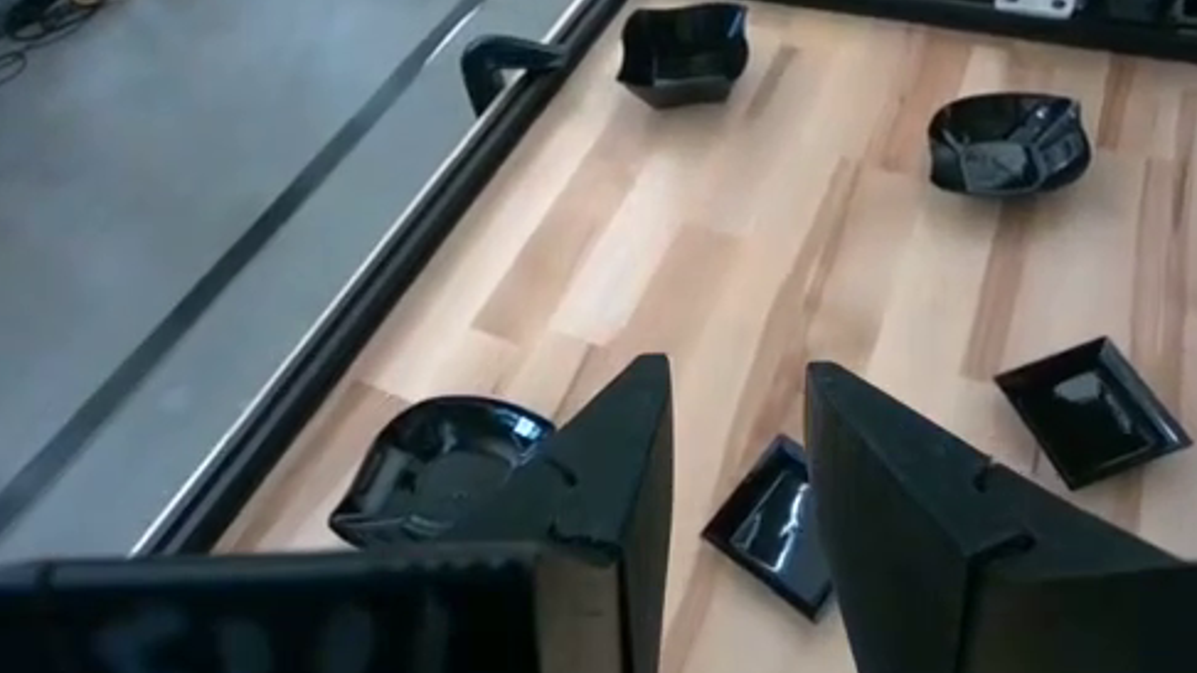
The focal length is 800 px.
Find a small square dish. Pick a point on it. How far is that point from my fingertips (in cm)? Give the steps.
Where the fingertips would meet: at (745, 393), depth ≈ 11.0 cm
Small square dish: at (1104, 430), depth ≈ 36.6 cm
Ahead = object depth − fingertip depth = 36.6 − 11.0 = 25.6 cm
Right of the fingertips ≈ 19.0 cm
Down from the fingertips ≈ 6.3 cm
Total distance = √(ahead² + right² + down²) = √(25.6² + 19.0² + 6.3²) = 32.5 cm
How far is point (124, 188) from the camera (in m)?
1.94
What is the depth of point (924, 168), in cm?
49.4
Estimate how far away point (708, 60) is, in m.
0.56
